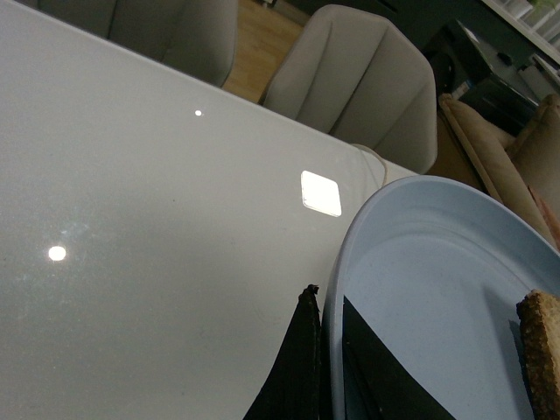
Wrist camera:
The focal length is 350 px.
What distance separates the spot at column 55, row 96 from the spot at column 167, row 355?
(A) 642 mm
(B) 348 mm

(B) 348 mm

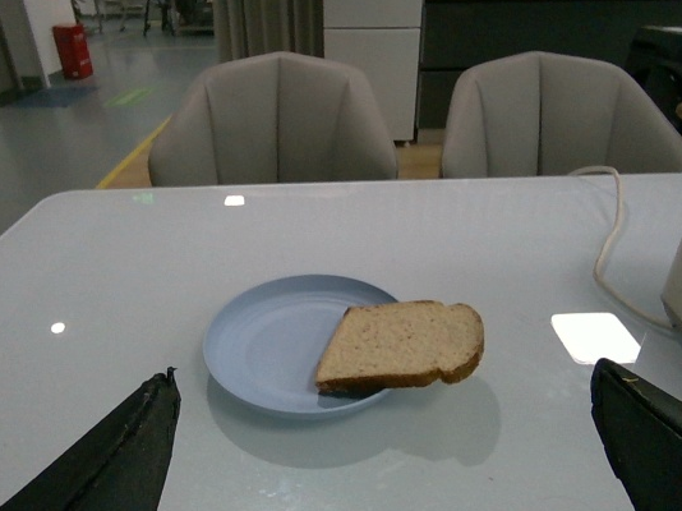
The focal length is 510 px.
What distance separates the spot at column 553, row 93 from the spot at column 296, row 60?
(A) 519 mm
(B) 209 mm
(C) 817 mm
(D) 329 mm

(A) 519 mm

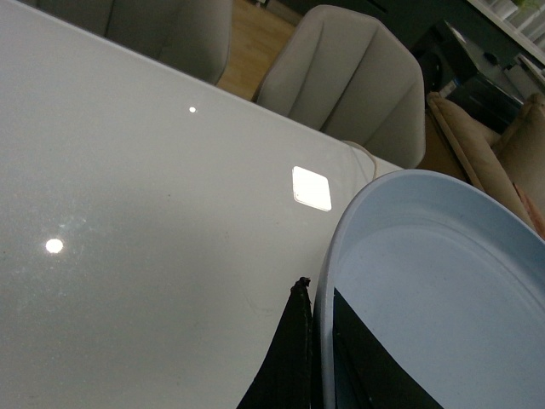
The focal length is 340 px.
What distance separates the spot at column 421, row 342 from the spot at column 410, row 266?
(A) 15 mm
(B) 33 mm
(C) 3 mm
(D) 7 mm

(B) 33 mm

